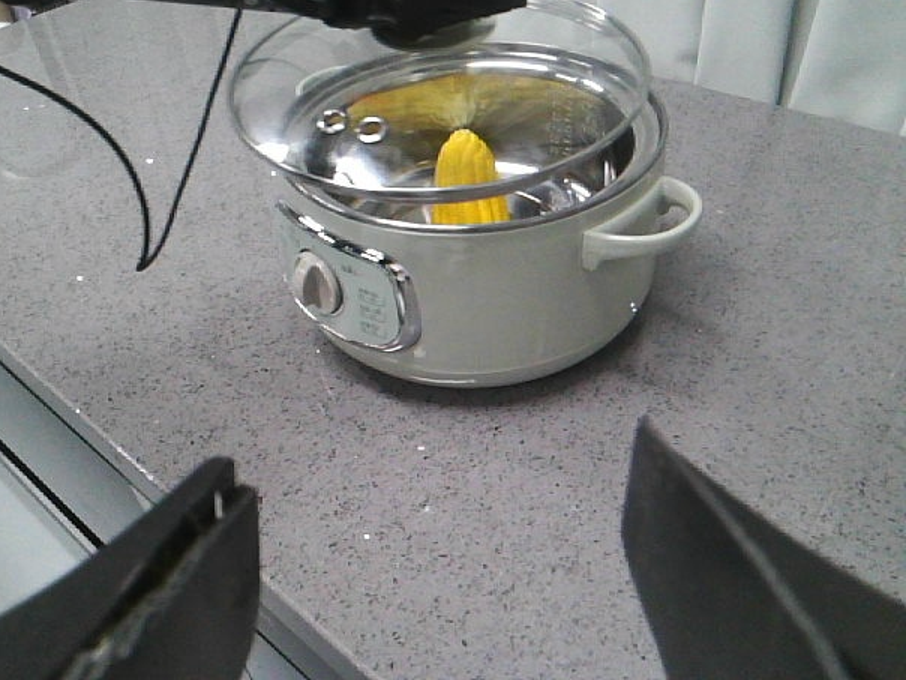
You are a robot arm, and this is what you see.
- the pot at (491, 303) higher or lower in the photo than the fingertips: higher
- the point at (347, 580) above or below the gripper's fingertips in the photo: below
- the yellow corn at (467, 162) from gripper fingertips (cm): 41
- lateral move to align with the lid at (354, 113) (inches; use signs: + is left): 2
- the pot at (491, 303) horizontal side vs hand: right
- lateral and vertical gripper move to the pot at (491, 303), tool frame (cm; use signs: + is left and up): (-3, -7)
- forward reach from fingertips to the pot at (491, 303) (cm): 27
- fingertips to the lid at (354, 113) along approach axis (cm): 43
